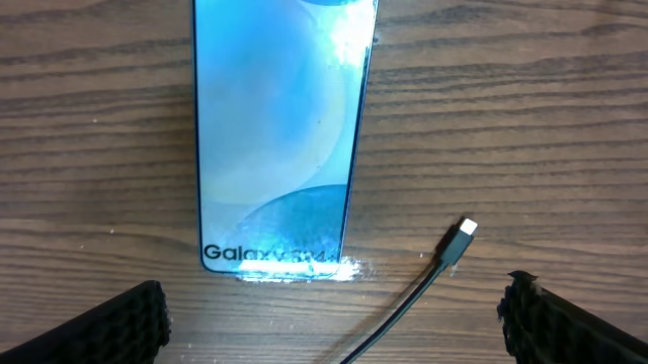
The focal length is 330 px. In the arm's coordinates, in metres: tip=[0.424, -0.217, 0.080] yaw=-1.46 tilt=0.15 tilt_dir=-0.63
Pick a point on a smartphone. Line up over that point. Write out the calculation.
Smartphone: pixel (281, 50)
Where the gripper would land: (308, 199)
Gap right in the picture ≈ -0.011 m
Gap up in the picture ≈ 0.070 m
Picture right, in the arm's axes = (cos(yaw), sin(yaw)) = (cos(-1.46), sin(-1.46)) = (0.111, -0.994)
Picture up, in the arm's axes = (-sin(yaw), cos(yaw)) = (0.994, 0.111)
Move = gap right * picture right + gap up * picture up = -0.011 * (0.111, -0.994) + 0.070 * (0.994, 0.111) = (0.068, 0.019) m
Goal = tip + move = (0.424, -0.217) + (0.068, 0.019) = (0.492, -0.198) m
Length of the move = sqrt(0.068^2 + 0.019^2) = 0.071 m
Lined up before the move (within 0.02 m)? 0.071 >= 0.02, so no
